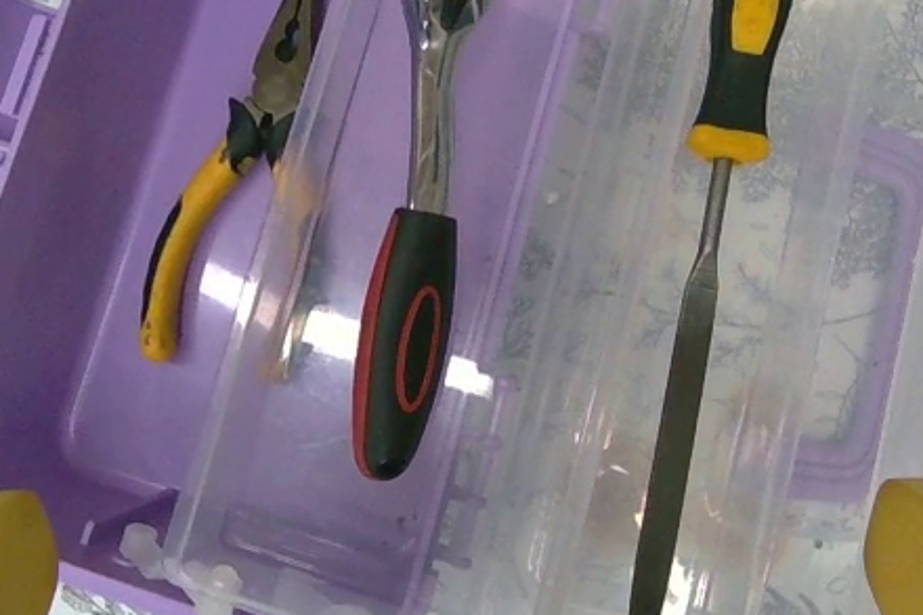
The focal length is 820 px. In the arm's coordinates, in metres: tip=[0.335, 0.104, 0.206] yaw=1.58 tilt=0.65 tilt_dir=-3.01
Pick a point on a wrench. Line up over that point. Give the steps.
Wrench: pixel (416, 276)
Spot straight below the gripper: (508, 431)
Offset right in the picture: about -0.018 m
Offset up in the picture: about 0.042 m
Picture right, in the arm's axes = (cos(yaw), sin(yaw)) = (cos(1.58), sin(1.58)) = (-0.009, 1.000)
Picture up, in the arm's axes = (-sin(yaw), cos(yaw)) = (-1.000, -0.009)
Move = offset right * picture right + offset up * picture up = -0.018 * (-0.009, 1.000) + 0.042 * (-1.000, -0.009) = (-0.042, -0.018) m
New position = tip + move = (0.335, 0.104) + (-0.042, -0.018) = (0.293, 0.086) m
Length of the move = sqrt((-0.042)^2 + (-0.018)^2) = 0.046 m
Lined up to begin with (within 0.02 m)? 0.046 >= 0.02, so no
